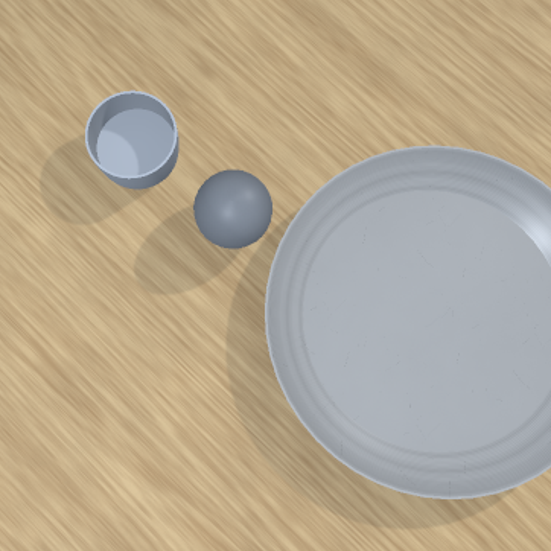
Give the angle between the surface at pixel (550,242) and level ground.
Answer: about 33°
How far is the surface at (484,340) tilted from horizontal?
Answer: about 0°
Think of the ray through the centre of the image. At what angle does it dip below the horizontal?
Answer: about 81°
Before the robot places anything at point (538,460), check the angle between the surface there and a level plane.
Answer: about 39°
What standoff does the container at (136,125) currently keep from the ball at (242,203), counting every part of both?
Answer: about 2.3 cm
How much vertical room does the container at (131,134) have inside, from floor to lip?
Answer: about 2.0 cm
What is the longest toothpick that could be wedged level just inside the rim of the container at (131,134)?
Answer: about 4.8 cm
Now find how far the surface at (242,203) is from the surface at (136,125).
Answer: about 9.0 cm
